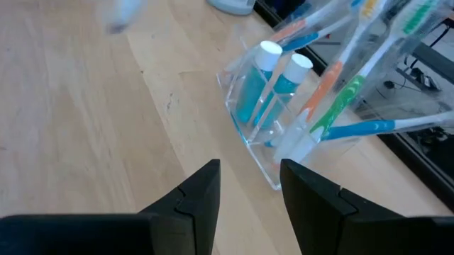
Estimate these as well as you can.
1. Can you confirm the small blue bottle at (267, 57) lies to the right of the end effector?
yep
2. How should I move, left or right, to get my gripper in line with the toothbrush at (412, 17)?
right
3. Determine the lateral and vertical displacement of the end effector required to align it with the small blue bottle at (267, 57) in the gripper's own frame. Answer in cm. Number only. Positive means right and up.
(3, 4)
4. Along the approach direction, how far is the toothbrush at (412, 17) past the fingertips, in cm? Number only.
7
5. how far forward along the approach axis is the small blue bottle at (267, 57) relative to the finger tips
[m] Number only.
0.13
